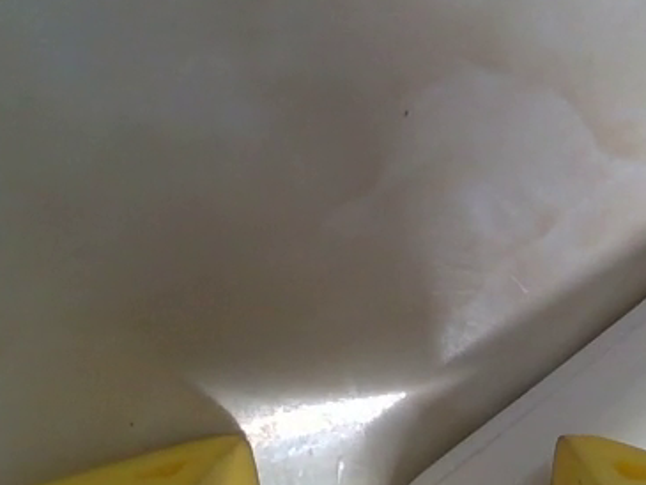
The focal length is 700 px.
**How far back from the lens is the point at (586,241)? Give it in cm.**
roughly 10.3 cm

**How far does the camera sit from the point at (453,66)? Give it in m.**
roughly 0.086 m

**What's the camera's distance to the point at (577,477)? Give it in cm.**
roughly 8.1 cm

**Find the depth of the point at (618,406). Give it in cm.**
roughly 9.6 cm

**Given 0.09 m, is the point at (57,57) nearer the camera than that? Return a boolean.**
true

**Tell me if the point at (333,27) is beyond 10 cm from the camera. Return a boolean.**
false

